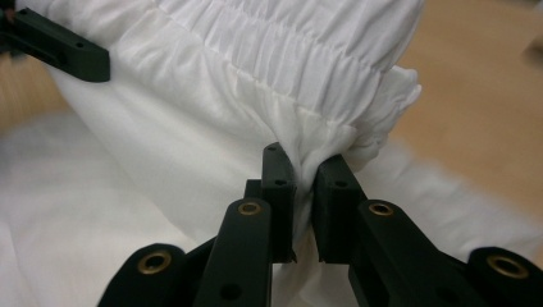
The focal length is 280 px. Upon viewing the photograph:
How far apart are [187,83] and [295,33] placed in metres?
0.05

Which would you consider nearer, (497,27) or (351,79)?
(351,79)

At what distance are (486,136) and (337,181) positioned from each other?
23.4cm

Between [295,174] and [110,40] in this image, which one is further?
[110,40]

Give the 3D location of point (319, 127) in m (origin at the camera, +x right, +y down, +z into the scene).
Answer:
(0.016, -0.009, 0.095)

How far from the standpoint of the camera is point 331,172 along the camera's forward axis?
0.277 feet

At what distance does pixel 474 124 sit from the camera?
24.8cm

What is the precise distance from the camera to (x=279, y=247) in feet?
0.26

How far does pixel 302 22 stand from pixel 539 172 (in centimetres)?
23.9

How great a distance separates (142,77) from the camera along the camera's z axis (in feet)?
0.40

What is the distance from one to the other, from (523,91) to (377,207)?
11.68 inches

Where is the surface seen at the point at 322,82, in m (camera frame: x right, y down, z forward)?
(0.017, -0.024, 0.093)

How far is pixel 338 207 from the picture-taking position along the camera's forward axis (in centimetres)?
7.6

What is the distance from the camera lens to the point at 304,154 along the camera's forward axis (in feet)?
0.31

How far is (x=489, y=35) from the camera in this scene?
31.8 cm

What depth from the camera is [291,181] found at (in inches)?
3.16

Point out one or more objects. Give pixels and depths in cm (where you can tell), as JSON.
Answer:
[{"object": "ruffled band", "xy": [307, 58]}, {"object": "cloth", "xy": [306, 166], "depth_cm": 9.3}]

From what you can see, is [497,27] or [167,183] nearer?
[167,183]
